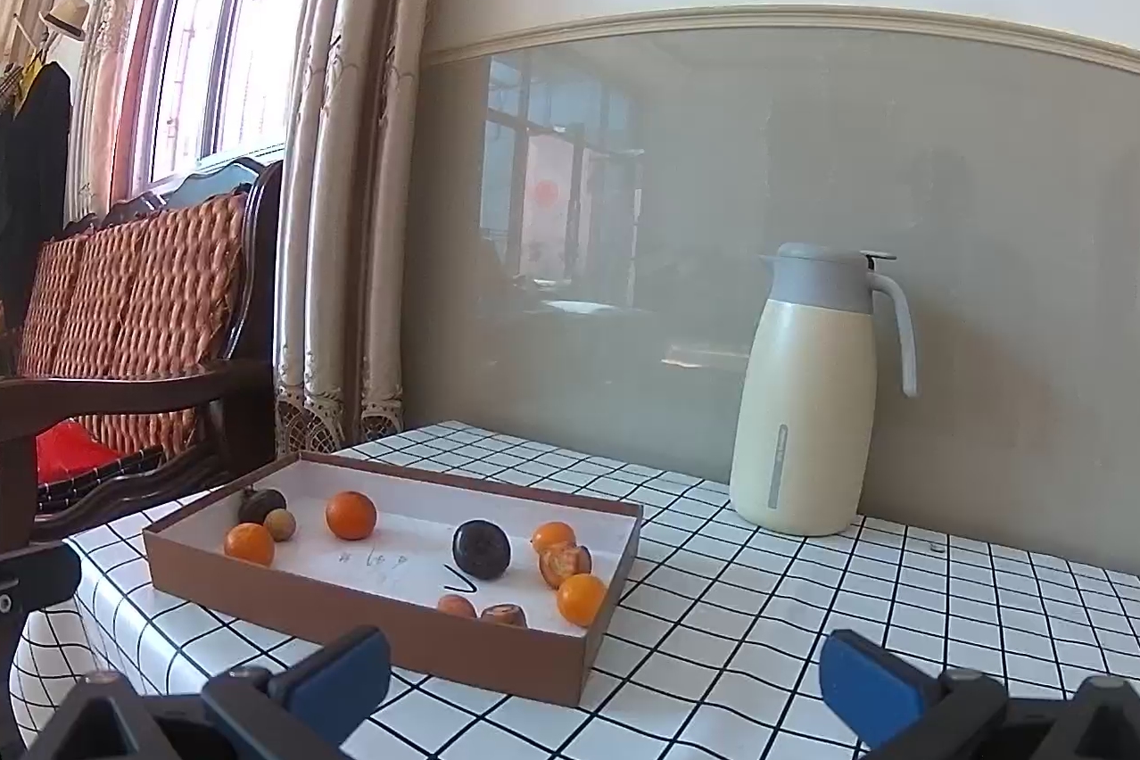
(1) Which sideways nudge to the dark round fruit at x=482, y=549 is the risky one with the cream thermos jug nearby, right or left from the camera's view?
Solution: Right.
(2) Suppose the cream thermos jug stays put and the dark round fruit at x=482, y=549 gets nudged toward it. Seen from the camera, does the dark round fruit at x=482, y=549 slide right or left?
Solution: Right.
(3) Does a band rising from the image's bottom edge touch the cream thermos jug before it touches the dark round fruit at x=482, y=549?
Solution: No.
